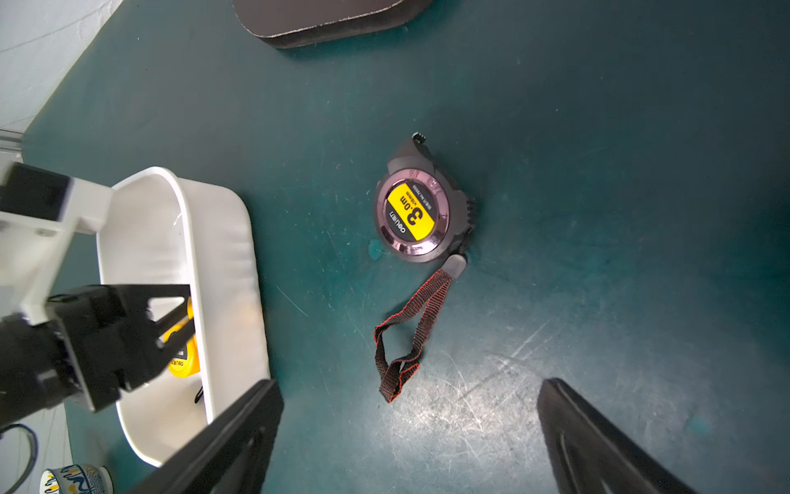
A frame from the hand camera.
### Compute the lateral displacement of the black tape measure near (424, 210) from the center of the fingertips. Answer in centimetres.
1.1 centimetres right

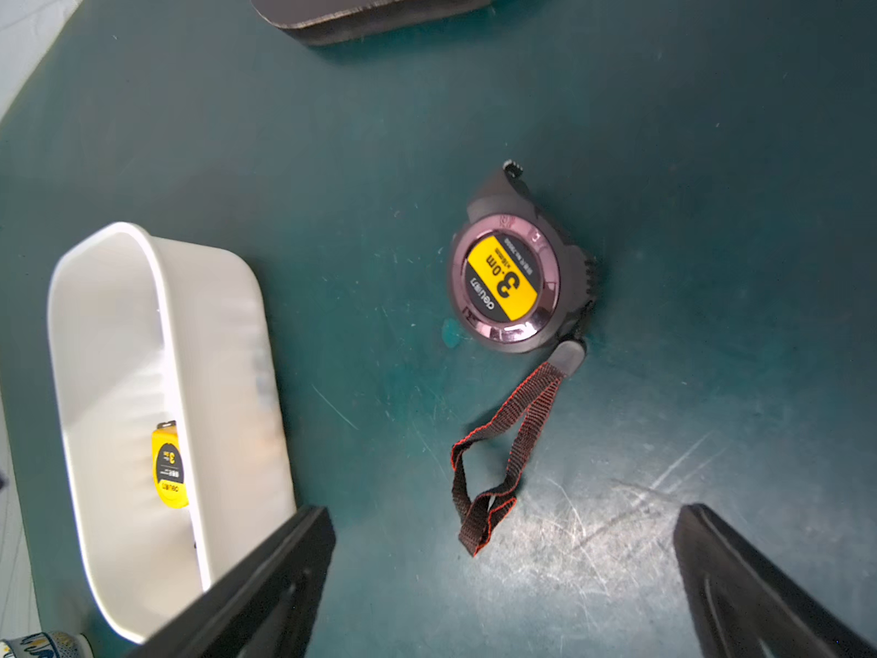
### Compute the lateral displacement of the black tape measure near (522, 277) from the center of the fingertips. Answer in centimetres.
1.0 centimetres right

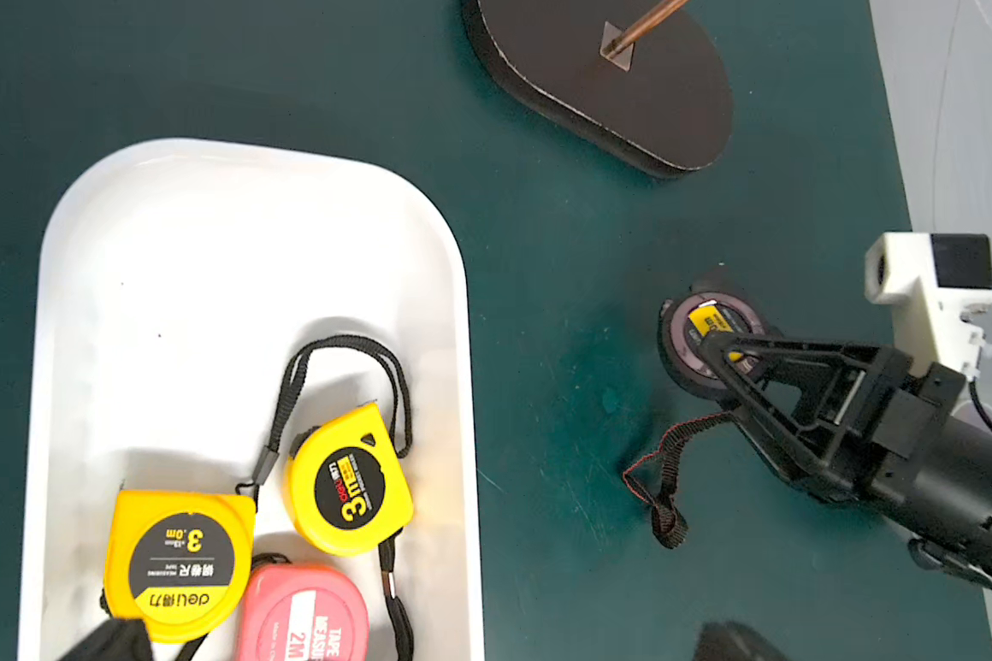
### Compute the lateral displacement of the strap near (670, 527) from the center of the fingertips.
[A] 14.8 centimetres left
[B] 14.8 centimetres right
[B]

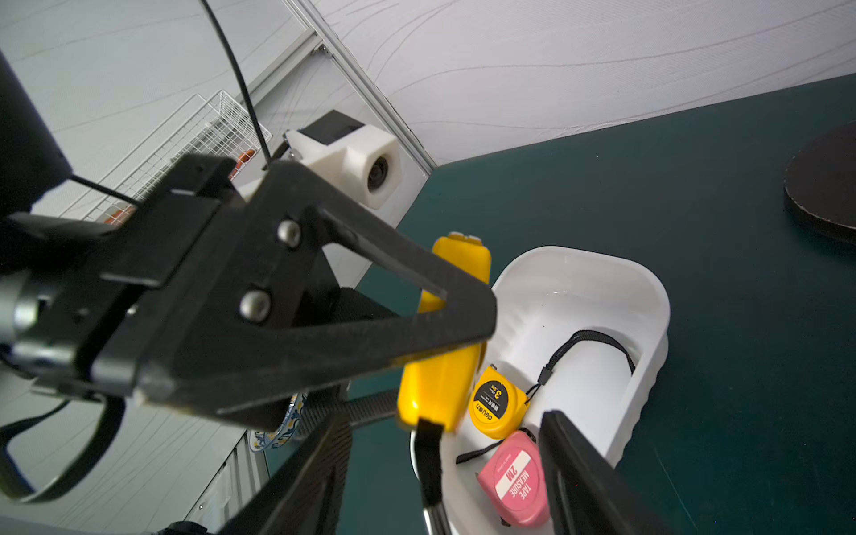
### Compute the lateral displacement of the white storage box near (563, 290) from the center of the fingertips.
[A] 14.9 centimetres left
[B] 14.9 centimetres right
[B]

